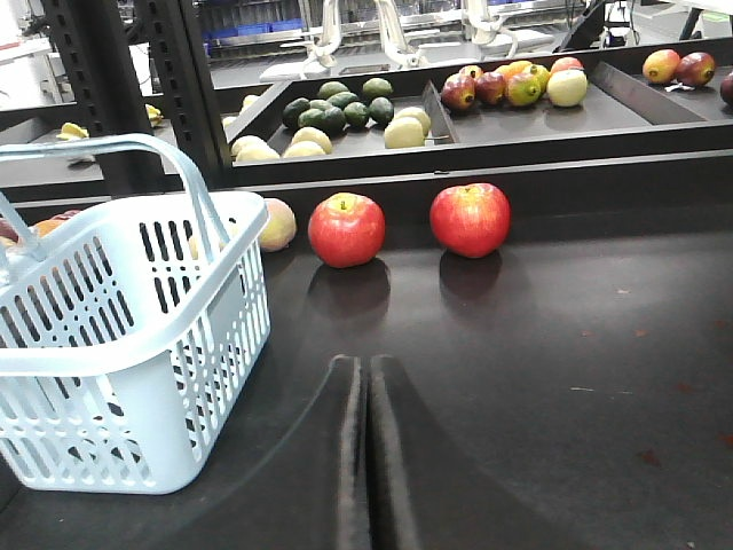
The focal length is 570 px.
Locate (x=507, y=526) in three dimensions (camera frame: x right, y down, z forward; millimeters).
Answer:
(16, 29, 62)

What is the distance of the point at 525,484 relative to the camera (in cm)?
40.3

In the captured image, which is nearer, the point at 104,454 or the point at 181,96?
the point at 104,454

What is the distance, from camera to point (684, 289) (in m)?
0.594

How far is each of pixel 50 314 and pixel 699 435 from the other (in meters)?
0.536

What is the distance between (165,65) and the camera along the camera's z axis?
78.6 centimetres

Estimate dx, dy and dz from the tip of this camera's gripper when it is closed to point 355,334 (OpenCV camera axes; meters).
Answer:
(-0.008, 0.049, 0.475)

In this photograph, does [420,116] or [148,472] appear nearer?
[148,472]

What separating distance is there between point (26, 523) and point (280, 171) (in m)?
0.607

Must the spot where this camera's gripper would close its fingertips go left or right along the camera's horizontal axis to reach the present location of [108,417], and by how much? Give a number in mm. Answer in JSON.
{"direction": "left", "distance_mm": 170}

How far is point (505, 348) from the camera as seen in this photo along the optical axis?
21.25 inches

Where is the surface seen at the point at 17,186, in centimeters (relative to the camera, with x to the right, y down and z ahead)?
(-59.8, -12.7, 99.4)

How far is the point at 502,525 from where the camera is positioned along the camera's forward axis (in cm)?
6.2

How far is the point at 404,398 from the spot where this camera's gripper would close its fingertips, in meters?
0.024

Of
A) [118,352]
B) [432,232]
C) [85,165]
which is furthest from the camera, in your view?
[85,165]

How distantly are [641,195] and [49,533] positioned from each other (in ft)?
2.460

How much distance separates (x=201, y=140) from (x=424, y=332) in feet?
1.527

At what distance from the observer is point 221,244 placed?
0.461m

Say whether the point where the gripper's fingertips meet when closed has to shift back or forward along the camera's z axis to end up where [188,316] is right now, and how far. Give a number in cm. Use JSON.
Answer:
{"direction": "forward", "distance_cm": 25.9}

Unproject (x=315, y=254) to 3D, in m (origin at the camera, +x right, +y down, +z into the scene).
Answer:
(-0.065, -0.006, 0.770)

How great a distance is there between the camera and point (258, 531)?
0.197 ft

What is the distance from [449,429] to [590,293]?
0.250 meters

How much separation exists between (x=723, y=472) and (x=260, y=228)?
399mm

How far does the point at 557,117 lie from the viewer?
120.9 centimetres

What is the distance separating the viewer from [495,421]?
45.9 cm

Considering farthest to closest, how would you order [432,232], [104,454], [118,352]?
[432,232], [104,454], [118,352]

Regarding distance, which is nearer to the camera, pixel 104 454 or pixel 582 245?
pixel 104 454
